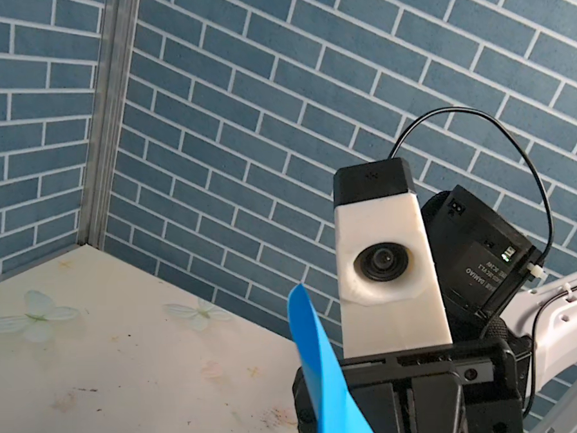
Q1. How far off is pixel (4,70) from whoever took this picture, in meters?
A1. It's roughly 0.628 meters from the lens.

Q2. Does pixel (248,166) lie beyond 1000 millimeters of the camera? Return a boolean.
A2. False

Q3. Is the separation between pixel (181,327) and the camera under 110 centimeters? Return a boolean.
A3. True

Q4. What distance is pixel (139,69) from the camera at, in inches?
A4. That's 30.6 inches.

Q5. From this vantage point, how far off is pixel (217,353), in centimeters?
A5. That's 68.5 centimeters.

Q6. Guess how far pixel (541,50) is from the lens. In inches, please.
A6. Pixel (541,50) sits about 22.6 inches away.

